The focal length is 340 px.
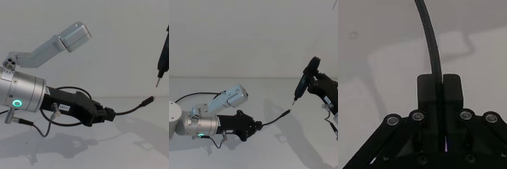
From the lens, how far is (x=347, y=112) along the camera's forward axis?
0.249 m

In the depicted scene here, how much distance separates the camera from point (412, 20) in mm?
283

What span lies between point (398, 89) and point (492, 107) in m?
0.070

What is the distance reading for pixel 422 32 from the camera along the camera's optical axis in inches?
10.80

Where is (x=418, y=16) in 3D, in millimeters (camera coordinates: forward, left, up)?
(284, 3, 58)

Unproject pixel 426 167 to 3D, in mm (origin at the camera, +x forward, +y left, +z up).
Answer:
(116, -1, -27)

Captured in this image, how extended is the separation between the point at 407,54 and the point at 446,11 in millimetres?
51

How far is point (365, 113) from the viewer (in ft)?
0.807

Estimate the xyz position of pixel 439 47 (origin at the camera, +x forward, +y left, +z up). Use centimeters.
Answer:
(26.4, -1.4, 2.9)

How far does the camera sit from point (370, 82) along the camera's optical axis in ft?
0.850

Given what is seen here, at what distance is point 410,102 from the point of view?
24.5 centimetres

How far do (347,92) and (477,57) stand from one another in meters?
0.101

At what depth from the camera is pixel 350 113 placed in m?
0.248

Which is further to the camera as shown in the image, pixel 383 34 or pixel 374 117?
pixel 383 34

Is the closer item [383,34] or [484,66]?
[484,66]

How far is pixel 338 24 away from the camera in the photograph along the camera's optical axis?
0.295m

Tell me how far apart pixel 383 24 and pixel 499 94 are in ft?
0.382

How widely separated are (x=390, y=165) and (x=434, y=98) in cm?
5.0

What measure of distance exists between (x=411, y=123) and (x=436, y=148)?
15mm

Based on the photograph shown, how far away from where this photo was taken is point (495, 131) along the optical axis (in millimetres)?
145
